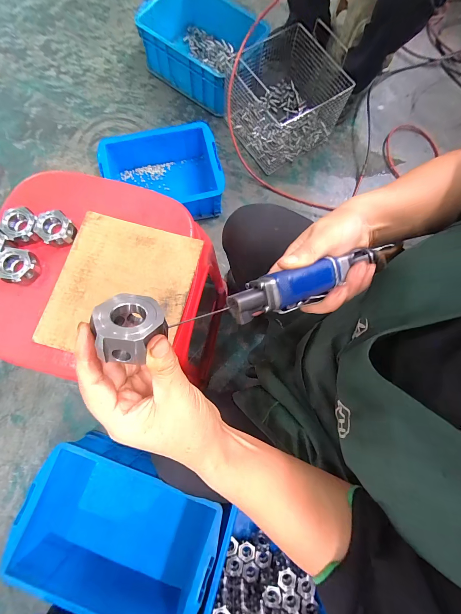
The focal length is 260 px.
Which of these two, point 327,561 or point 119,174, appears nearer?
point 327,561

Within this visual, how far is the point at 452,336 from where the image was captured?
0.621ft

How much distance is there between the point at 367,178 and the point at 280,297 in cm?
103.7

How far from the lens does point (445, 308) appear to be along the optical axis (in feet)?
0.664

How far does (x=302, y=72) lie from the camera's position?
38.70 inches

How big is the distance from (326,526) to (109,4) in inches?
76.71

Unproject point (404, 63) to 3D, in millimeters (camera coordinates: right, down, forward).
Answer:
(721, -1012, 1131)

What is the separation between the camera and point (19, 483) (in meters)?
0.741

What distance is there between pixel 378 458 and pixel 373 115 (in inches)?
51.74

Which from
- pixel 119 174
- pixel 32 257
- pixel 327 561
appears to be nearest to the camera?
pixel 327 561

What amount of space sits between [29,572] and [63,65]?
5.639 ft

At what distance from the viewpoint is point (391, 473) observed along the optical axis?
192mm

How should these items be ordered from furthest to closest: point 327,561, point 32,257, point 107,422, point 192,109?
point 192,109 > point 32,257 > point 327,561 > point 107,422

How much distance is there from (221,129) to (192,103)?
0.155m

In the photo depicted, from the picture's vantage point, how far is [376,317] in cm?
26.4

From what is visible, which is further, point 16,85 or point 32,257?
point 16,85

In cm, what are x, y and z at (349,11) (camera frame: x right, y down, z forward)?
(48.8, -122.0, 112.5)

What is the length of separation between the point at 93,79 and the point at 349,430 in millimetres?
1519

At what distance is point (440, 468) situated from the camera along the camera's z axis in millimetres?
165

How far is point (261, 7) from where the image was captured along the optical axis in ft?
3.806

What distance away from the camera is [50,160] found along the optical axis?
3.275 feet

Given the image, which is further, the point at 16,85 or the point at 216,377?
the point at 16,85

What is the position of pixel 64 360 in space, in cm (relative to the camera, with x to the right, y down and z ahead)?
(-21.7, 7.0, 33.3)
